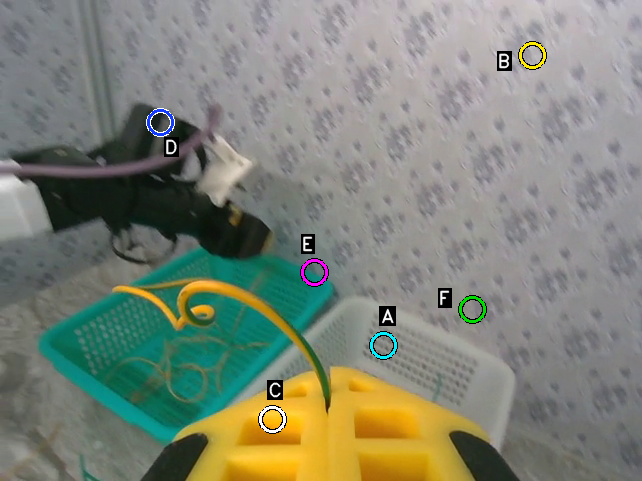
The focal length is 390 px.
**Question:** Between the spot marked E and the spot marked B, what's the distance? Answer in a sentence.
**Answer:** The 3D distance between the spot marked E and the spot marked B comes to 17.2 inches.

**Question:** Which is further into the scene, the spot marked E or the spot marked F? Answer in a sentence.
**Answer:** Of the spot marked E and the spot marked F, the camera is farther from the spot marked E.

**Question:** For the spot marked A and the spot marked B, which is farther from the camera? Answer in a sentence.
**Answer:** Of the spot marked A and the spot marked B, the camera is farther from the spot marked A.

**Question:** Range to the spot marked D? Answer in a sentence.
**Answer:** The spot marked D has a depth from the camera of 15.3 inches.

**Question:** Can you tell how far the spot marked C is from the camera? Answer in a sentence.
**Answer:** The spot marked C lies at roughly 2.8 inches from the camera.

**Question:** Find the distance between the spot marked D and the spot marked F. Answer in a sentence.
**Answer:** A string stretched from the spot marked D to the spot marked F would measure 18.3 inches.

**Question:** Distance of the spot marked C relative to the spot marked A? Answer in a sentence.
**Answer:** The real-world distance between the spot marked A and the spot marked C is approximately 22.6 inches.

